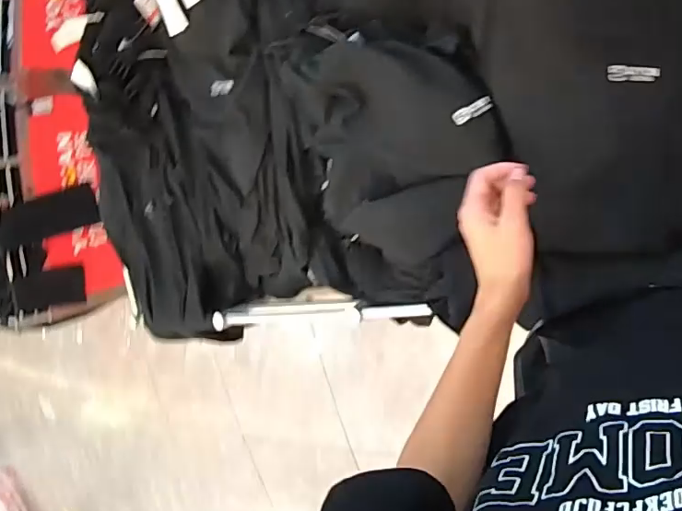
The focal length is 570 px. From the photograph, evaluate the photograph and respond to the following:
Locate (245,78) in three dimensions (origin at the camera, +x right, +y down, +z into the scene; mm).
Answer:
(-155, -250, 816)

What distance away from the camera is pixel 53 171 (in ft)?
5.456

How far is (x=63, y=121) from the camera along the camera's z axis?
1687mm

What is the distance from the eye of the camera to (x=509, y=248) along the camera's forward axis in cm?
47.2

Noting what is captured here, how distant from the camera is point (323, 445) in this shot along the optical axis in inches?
79.55

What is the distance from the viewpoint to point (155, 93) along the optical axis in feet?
3.078

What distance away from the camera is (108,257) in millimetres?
1705

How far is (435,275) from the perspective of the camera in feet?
2.272

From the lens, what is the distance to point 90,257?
1.661m

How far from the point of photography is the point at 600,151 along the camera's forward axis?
541mm
